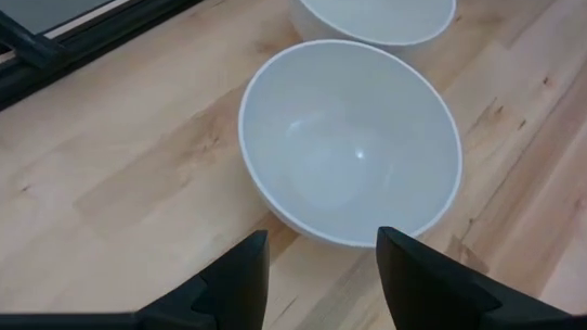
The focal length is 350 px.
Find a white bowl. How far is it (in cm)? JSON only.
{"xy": [386, 15], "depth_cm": 37.4}
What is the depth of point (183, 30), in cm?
32.2
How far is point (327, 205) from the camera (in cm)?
27.5
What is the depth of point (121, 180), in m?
0.261
